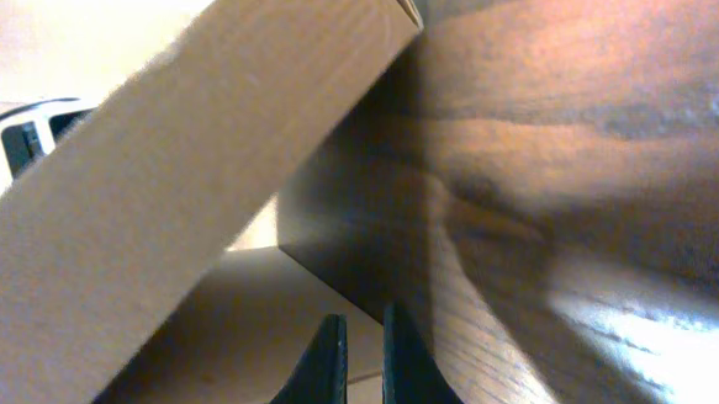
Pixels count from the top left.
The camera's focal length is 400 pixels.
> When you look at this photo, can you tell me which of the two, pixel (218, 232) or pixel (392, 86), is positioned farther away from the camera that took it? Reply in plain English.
It's pixel (392, 86).
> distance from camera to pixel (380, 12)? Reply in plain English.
Looks like 0.10 meters.
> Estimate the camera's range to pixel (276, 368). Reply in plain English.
Somewhere near 0.12 meters.
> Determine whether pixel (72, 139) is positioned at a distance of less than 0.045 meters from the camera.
no
